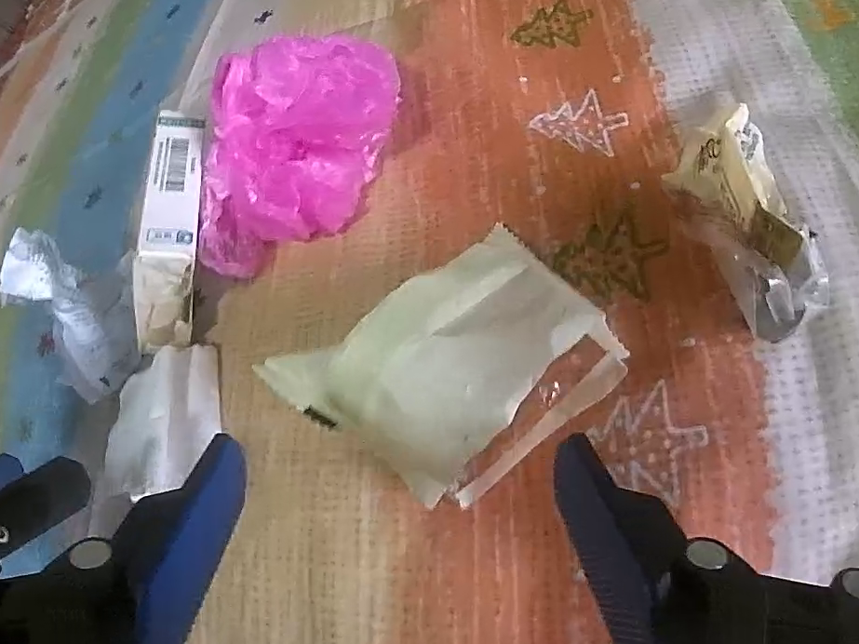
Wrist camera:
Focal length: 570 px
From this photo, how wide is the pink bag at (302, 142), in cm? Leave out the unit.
7.8
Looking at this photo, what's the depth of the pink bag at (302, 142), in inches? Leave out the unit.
8.8
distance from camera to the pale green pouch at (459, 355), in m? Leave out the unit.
0.137
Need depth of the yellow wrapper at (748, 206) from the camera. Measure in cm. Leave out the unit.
14.6
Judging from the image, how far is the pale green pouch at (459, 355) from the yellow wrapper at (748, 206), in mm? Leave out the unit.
99
